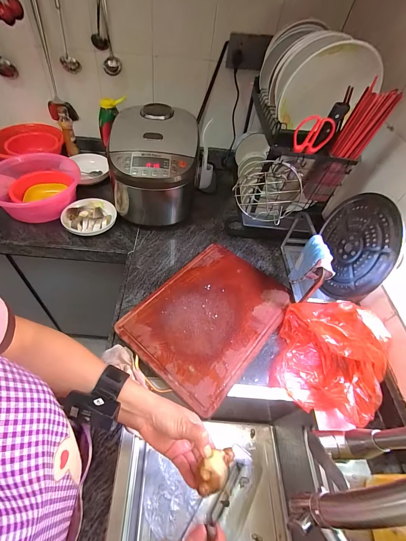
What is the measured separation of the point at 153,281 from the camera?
2.243ft

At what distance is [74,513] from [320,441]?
1.299 feet

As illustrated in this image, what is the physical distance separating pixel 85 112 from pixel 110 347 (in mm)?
895

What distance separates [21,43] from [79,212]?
625 millimetres

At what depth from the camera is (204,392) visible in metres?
0.508

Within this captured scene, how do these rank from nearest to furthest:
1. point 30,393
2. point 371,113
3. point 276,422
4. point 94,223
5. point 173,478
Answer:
point 30,393
point 371,113
point 173,478
point 276,422
point 94,223

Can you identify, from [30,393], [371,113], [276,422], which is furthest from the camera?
[276,422]

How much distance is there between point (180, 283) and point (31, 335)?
37.1cm

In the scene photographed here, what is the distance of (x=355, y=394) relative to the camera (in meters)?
0.514

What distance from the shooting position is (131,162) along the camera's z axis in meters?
0.660

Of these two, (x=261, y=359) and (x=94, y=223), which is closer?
(x=261, y=359)

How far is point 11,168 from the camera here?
83.5cm

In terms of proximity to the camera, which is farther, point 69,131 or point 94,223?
point 69,131

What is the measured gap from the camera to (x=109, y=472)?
42.6 cm

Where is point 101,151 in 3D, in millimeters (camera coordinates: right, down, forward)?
(-458, -523, 1062)

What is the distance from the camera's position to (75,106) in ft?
2.982

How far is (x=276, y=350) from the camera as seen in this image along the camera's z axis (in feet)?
2.014

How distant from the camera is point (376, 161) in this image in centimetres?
67.0

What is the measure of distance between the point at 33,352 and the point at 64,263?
67.6 cm

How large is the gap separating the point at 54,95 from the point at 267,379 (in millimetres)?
1188

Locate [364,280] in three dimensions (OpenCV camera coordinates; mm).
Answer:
(343, 21, 599)

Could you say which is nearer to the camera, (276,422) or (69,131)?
(276,422)

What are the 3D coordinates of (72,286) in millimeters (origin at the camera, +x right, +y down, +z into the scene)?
(-530, 64, 950)
